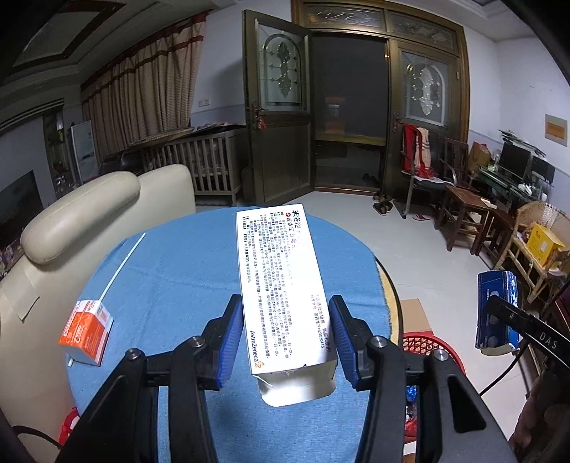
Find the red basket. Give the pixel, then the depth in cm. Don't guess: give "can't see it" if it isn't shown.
(x=424, y=342), 37.7 cm
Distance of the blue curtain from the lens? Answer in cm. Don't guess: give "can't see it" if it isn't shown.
can't see it
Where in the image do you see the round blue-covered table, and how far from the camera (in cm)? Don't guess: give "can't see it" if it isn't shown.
(x=171, y=285), 47.6 cm
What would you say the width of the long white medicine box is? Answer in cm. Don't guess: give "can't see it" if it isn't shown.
4.3 cm
